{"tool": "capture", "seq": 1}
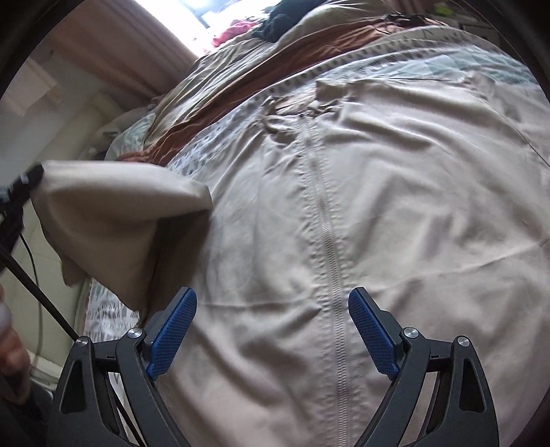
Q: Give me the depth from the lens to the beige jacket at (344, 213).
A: 19.7 centimetres.
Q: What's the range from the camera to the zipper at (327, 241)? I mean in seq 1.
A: 19.2 centimetres.
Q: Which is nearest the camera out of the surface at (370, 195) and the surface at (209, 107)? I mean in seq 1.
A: The surface at (370, 195).
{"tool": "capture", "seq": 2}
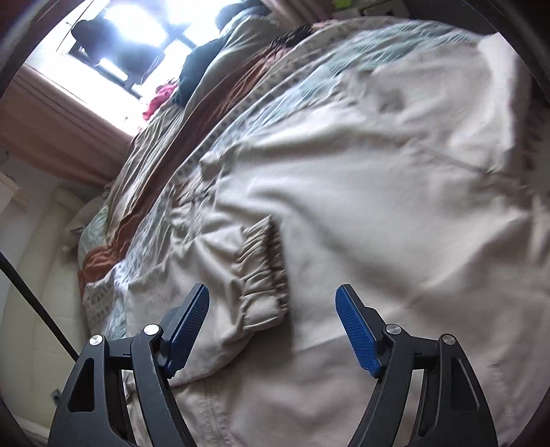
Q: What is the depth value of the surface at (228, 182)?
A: 30.9 centimetres.
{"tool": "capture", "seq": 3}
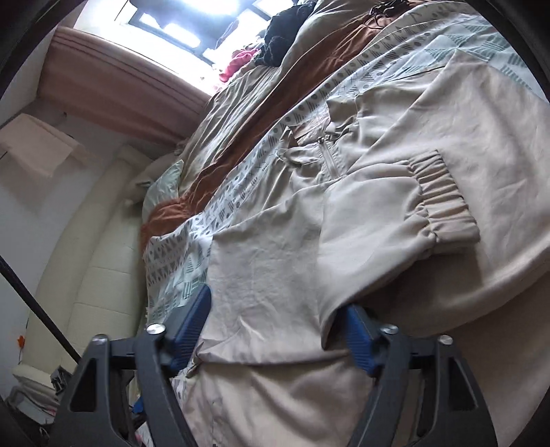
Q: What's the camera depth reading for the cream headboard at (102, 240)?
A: 97.5 centimetres.
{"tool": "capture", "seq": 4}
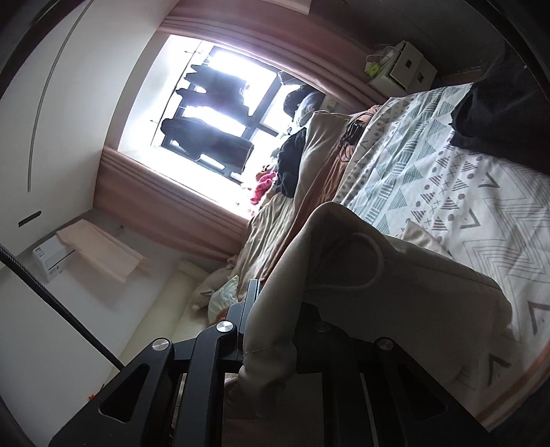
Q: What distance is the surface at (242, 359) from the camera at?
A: 7.1 centimetres.
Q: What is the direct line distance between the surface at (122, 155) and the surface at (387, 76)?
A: 223.1 centimetres.
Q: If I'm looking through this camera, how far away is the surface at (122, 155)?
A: 161.8 centimetres.
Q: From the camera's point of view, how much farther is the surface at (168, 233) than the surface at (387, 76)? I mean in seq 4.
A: 103.0 centimetres.
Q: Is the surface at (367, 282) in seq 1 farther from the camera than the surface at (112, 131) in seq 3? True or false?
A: False.
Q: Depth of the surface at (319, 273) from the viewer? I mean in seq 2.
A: 14.5 centimetres.
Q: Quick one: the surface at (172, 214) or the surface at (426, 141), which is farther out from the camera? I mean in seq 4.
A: The surface at (172, 214).
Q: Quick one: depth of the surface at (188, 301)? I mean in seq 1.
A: 10.1 centimetres.
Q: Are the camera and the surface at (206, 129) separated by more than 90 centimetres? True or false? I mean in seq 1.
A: False.
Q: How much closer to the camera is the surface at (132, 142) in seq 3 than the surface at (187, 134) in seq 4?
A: 61.4 centimetres.
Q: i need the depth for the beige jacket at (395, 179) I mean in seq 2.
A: 12.6 centimetres.
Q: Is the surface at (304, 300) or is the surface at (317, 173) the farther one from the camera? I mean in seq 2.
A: The surface at (317, 173).
